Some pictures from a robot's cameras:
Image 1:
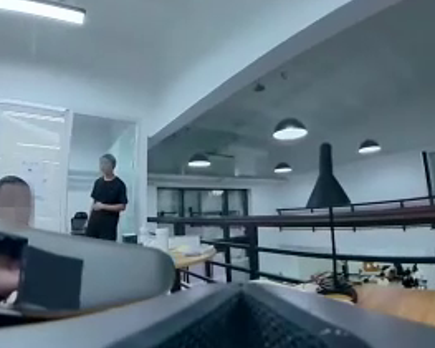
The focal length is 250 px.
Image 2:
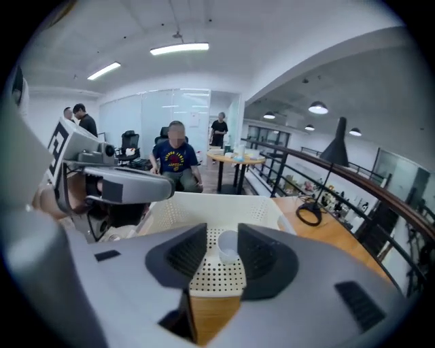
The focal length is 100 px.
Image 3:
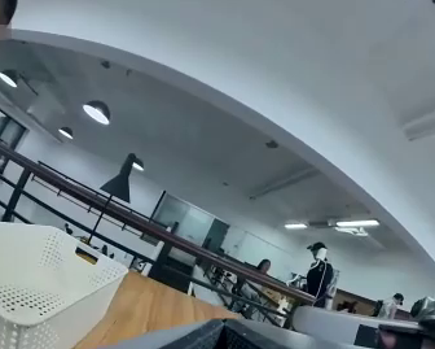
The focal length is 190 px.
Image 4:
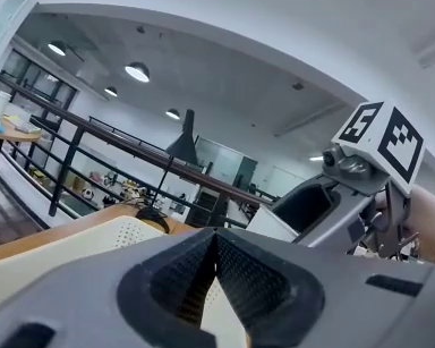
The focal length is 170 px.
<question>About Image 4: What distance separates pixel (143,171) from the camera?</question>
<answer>Around 5.51 meters</answer>
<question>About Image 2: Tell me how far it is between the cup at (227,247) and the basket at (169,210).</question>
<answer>Around 0.22 meters</answer>
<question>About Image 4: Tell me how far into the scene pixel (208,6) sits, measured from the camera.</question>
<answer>Around 1.04 meters</answer>
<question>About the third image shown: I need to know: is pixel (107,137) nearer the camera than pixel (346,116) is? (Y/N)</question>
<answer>N</answer>
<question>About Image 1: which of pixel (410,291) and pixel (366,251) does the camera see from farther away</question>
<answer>Pixel (366,251)</answer>
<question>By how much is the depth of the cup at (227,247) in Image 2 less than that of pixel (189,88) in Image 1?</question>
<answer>2.37 meters</answer>
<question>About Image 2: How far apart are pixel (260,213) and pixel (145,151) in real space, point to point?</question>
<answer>Around 3.96 meters</answer>
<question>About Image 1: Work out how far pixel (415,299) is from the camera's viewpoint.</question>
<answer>Around 0.54 meters</answer>
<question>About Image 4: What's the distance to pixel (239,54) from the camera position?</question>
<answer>Around 2.66 meters</answer>
